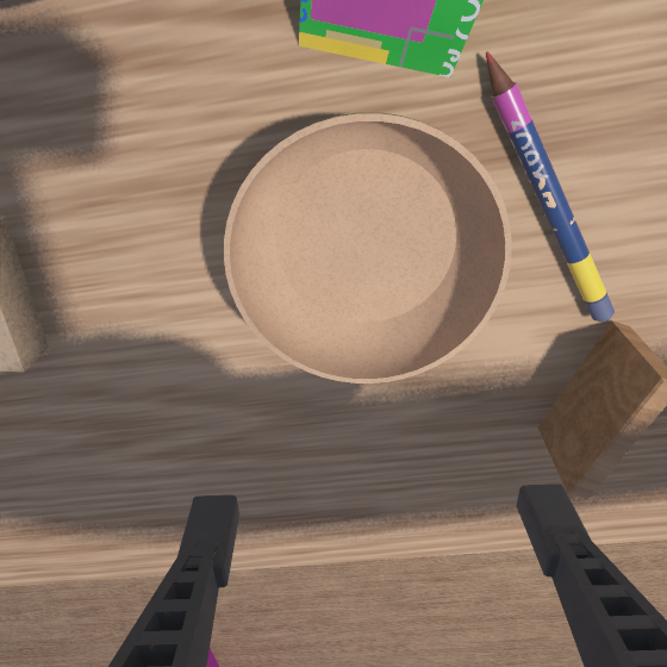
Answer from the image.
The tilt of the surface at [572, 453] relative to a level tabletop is 90 deg.
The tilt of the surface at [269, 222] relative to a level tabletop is 40 deg.
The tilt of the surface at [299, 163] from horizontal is 44 deg.
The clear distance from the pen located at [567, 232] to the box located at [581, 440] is 0.6 centimetres.
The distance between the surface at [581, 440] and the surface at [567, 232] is 7.7 centimetres.
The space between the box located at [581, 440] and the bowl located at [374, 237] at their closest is 5.5 centimetres.
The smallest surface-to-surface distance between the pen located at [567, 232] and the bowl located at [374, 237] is 1.8 centimetres.
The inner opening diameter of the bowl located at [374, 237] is 8.4 centimetres.
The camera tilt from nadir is 30 deg.
